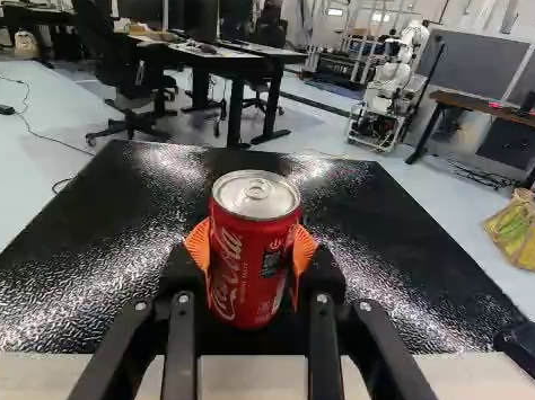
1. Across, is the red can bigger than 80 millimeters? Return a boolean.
false
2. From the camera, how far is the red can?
It's roughly 156 millimeters from the lens.
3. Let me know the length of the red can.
Looks like 109 millimeters.
